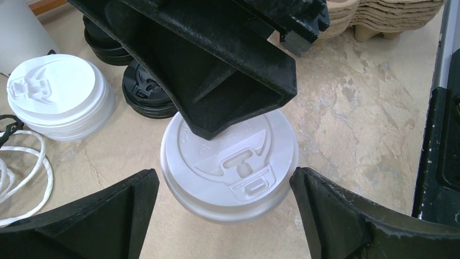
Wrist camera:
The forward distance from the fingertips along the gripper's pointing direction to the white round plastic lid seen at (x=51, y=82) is 12.9 centimeters.
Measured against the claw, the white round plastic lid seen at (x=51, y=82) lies left.
